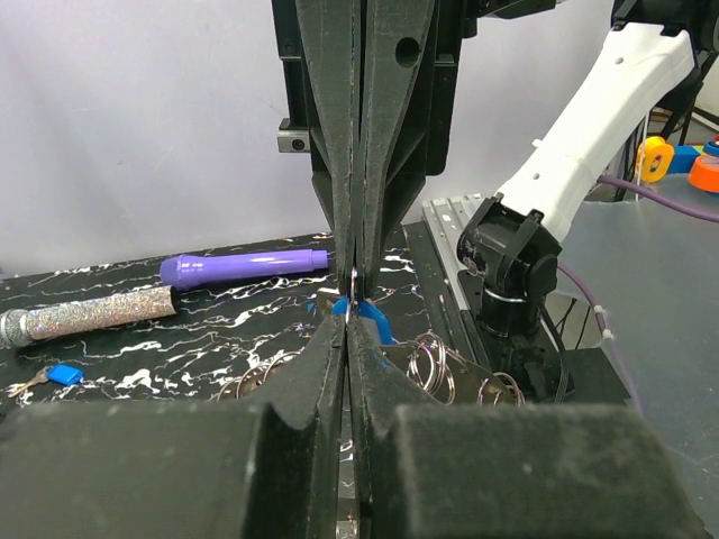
Edge to edge, the glittery tube at <75, 317> spans 37mm.
The camera's distance to the blue-tagged key at <65, 375> comes out to 520mm.
The actual length of the glittery tube at <75, 317> is close to 191mm.
The z-distance from the camera to the purple pen at <183, 272> is 603mm.
